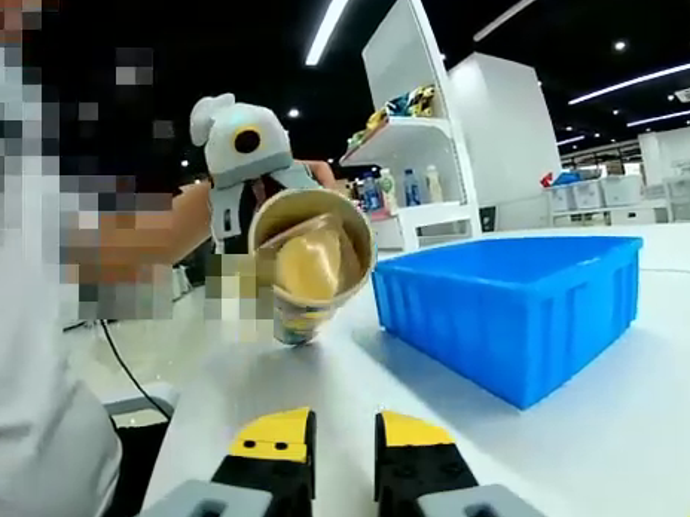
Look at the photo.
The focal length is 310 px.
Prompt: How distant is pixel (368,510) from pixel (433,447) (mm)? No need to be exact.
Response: 57 mm

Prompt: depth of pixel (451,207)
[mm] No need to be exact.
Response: 1225 mm

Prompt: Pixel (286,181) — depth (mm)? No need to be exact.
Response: 282 mm

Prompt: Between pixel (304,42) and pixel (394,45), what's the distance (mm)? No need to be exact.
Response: 1692 mm

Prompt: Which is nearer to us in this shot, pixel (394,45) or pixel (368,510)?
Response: Pixel (368,510)

